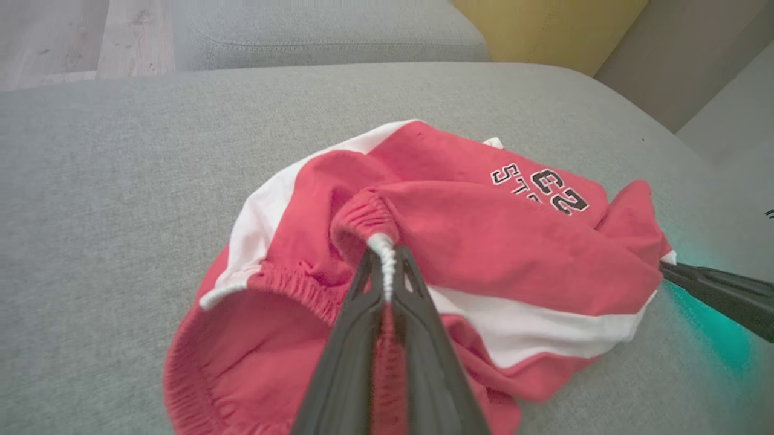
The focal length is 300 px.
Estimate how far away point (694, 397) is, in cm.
18.1
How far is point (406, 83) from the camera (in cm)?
31.4
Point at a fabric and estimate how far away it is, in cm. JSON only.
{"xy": [234, 34], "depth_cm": 39.5}
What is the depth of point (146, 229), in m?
0.157
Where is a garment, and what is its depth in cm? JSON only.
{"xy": [539, 257], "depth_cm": 13.6}
